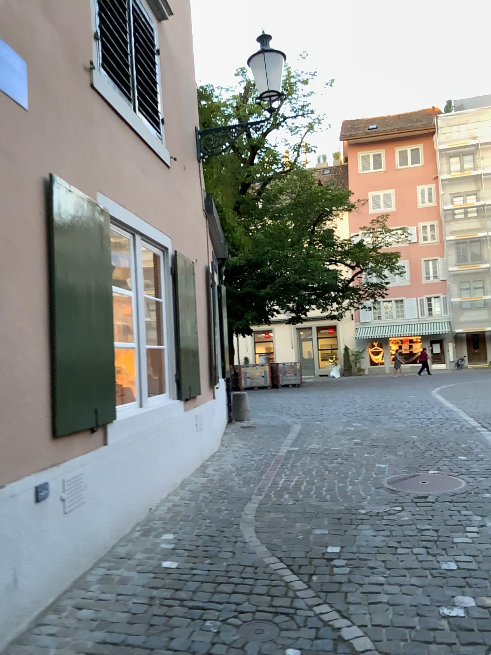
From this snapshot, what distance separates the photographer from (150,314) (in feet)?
16.0

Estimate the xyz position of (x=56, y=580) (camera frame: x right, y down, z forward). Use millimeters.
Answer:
(-991, 1371, 2873)

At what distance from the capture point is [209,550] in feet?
11.5

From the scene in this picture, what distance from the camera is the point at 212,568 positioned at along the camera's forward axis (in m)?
3.21

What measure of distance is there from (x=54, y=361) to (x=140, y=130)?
2.66m

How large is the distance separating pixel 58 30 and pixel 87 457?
2.64 m

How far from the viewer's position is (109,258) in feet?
12.8

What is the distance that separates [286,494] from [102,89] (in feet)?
11.7

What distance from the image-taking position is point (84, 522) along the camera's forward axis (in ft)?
10.6

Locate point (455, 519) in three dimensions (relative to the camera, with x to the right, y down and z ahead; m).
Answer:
(1.48, 1.40, 3.83)

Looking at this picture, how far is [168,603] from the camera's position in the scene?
110 inches

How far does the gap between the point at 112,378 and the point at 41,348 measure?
1.11 meters

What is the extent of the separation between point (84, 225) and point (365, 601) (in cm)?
268

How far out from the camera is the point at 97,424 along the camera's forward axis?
3.49 m

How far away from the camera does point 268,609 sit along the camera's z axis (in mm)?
2725

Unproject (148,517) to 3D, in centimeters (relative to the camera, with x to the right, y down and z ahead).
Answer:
(-73, 149, 415)

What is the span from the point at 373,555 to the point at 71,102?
3.39 metres

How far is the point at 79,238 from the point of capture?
3.35 metres
